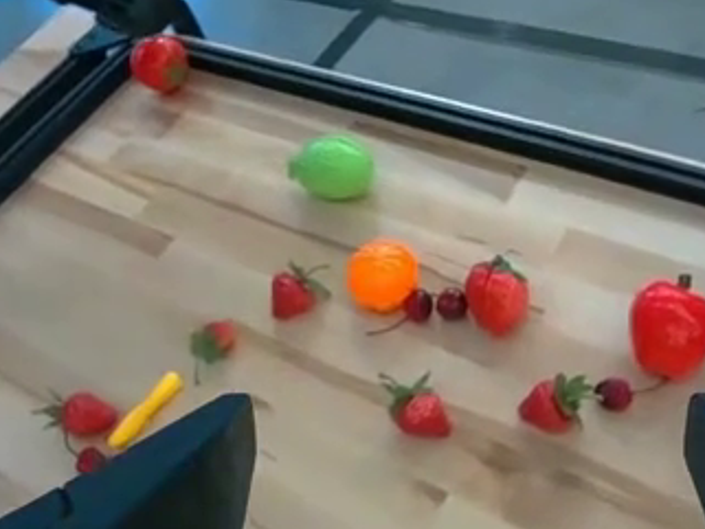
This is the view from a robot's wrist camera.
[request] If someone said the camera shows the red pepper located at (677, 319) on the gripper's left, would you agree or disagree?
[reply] disagree
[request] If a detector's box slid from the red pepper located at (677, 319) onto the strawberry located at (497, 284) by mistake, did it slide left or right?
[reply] left
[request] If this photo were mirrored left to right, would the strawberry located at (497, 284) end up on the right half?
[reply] no
